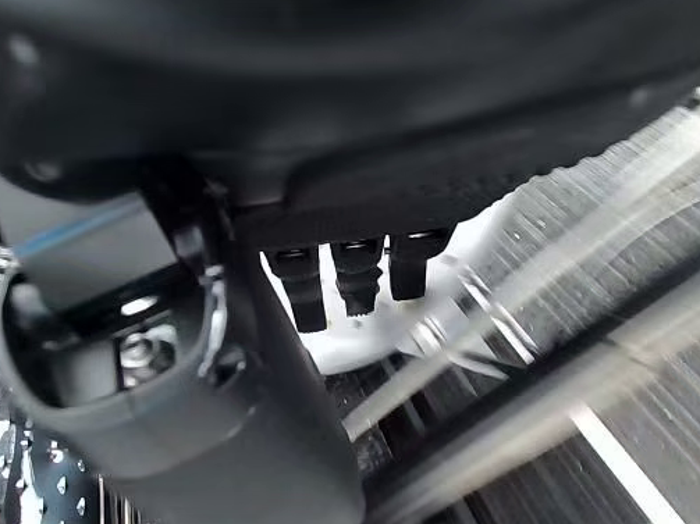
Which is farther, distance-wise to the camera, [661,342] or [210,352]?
[661,342]

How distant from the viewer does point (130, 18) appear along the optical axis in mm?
41

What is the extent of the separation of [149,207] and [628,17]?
5.9 centimetres

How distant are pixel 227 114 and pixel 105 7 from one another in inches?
0.59

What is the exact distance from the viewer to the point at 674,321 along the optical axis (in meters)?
0.18

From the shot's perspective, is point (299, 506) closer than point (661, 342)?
Yes

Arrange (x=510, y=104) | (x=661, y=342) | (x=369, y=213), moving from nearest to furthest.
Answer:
(x=510, y=104) → (x=369, y=213) → (x=661, y=342)

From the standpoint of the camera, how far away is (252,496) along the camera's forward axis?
6.9cm

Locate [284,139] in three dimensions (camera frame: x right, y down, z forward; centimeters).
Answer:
(-0.9, -1.6, 5.6)

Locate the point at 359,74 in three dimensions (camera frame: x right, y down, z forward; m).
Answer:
(0.001, -0.021, 0.050)

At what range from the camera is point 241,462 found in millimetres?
62

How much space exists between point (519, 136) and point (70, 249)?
6.4cm

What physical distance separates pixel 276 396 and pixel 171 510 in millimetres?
25

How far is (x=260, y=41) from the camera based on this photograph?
45 mm

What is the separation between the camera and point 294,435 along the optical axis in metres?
0.07

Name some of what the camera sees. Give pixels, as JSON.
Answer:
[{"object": "plate", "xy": [479, 250]}]

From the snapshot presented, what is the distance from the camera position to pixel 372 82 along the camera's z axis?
5.2cm

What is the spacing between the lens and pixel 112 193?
0.05 m
